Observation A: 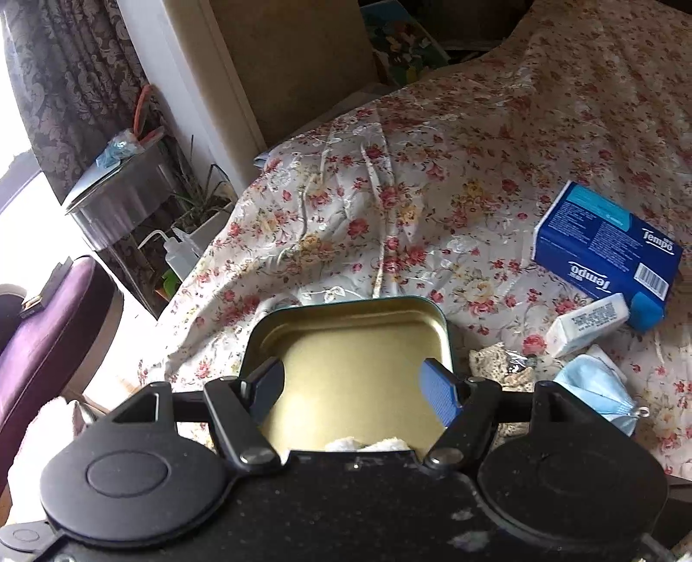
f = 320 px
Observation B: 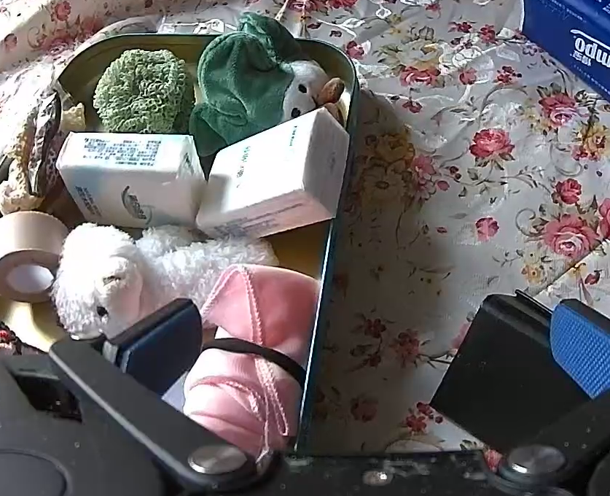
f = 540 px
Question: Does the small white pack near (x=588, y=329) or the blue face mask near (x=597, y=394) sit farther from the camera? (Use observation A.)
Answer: The small white pack.

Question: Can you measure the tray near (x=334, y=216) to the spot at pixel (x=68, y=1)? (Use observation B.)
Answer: 30.8 cm.

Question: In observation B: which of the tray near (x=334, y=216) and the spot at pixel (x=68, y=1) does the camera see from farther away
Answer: The spot at pixel (x=68, y=1).

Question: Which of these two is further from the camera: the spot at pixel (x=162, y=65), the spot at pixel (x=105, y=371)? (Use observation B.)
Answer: The spot at pixel (x=162, y=65).

